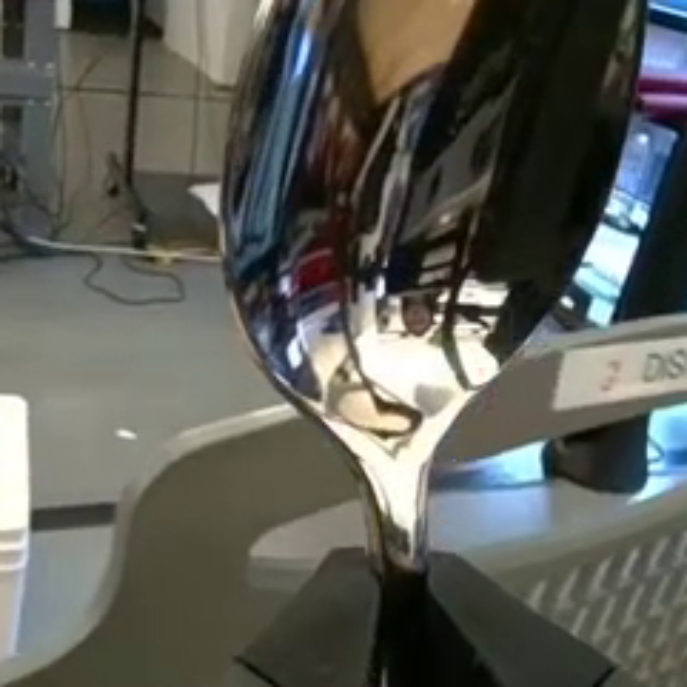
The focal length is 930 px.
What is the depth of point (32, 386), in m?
2.189
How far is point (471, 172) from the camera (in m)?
0.091
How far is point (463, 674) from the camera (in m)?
0.078
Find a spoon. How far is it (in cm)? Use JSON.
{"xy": [434, 89], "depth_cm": 8.8}
